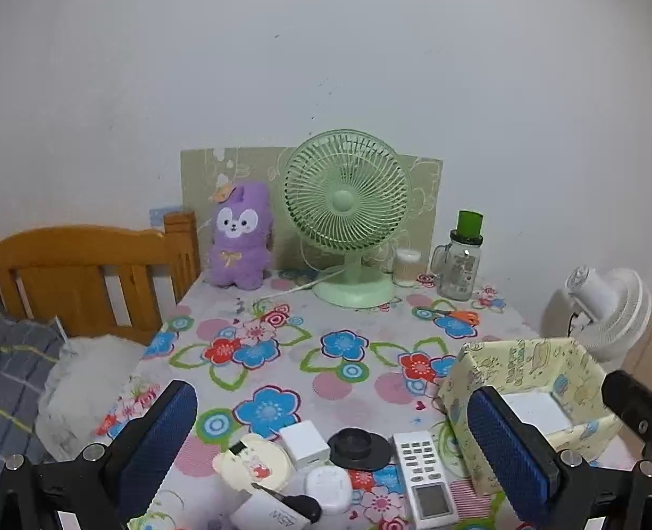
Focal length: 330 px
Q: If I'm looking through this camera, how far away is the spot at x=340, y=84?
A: 62.3 centimeters.
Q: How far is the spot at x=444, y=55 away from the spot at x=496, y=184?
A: 33.4 centimeters.
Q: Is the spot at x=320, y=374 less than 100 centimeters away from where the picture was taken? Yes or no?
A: Yes.
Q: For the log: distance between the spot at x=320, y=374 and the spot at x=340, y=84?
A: 57.0 centimeters.
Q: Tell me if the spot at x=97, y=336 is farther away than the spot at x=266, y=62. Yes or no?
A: Yes.
